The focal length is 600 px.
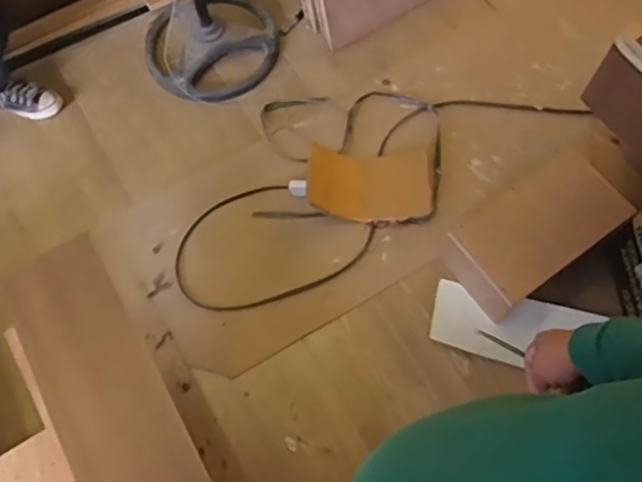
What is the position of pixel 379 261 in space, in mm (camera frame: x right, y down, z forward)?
(149, 53, 1524)

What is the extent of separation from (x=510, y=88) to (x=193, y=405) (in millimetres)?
1181

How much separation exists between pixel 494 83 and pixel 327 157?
1.770 ft

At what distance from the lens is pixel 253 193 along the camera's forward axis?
5.198 feet

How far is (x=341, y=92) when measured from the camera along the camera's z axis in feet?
5.568

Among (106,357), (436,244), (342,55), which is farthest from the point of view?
(342,55)

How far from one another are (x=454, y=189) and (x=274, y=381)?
666 millimetres

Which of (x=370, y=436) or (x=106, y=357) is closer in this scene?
(x=106, y=357)

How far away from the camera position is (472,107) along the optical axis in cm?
163.9

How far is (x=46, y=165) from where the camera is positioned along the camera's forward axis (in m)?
1.656

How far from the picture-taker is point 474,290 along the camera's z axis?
1.417 metres

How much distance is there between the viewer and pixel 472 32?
1.711 meters

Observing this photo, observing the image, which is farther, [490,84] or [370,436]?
[490,84]

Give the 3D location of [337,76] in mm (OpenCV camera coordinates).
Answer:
(48, -470, 1709)

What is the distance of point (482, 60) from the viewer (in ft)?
5.527

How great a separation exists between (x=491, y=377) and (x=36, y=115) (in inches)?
54.79

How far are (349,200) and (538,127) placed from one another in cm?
54.9

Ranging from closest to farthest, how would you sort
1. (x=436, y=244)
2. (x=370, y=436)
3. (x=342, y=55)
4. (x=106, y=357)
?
1. (x=106, y=357)
2. (x=370, y=436)
3. (x=436, y=244)
4. (x=342, y=55)

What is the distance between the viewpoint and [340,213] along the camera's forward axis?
151.7 cm

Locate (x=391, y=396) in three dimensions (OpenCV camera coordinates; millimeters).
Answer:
(162, 360, 1388)

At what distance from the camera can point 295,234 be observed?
1.535 meters

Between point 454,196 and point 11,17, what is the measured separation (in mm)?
1249
